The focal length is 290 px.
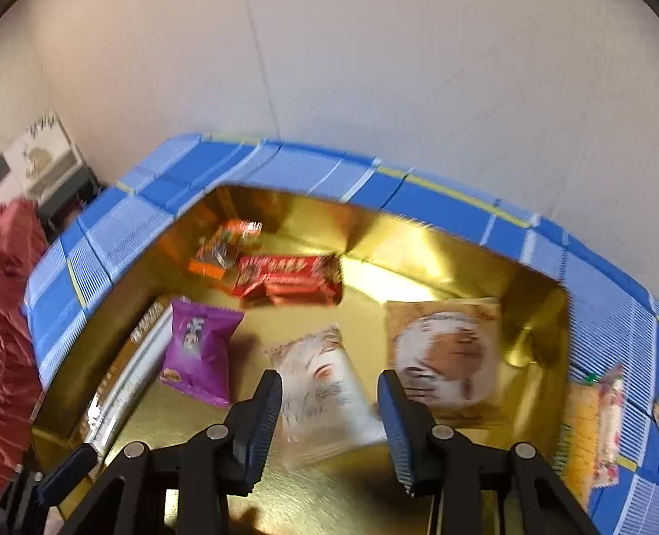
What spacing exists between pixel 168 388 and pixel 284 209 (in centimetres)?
16.4

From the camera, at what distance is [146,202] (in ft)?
1.144

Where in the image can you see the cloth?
(617, 273)

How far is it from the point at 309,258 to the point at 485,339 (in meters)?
0.125

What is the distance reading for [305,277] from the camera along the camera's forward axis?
0.621ft

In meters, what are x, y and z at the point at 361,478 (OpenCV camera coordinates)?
(0.017, 0.108, 0.119)

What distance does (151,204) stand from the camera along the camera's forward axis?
0.342m

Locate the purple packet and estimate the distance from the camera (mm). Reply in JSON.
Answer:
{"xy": [199, 348], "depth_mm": 152}

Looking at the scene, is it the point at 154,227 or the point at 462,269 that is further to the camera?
the point at 154,227

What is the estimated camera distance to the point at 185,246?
217 millimetres

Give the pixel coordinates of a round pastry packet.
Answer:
(447, 353)

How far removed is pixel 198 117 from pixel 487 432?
2.231 feet

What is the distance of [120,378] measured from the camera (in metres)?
0.159

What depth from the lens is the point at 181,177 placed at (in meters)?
0.375

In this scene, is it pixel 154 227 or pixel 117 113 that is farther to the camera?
pixel 117 113

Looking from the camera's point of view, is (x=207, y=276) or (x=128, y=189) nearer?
(x=207, y=276)

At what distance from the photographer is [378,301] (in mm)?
191

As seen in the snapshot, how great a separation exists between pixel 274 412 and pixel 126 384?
0.143 m

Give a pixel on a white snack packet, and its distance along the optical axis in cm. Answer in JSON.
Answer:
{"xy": [322, 394], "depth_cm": 14.5}

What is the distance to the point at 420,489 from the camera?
5.4cm

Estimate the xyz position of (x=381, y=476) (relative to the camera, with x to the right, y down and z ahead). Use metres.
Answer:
(0.028, 0.107, 0.119)
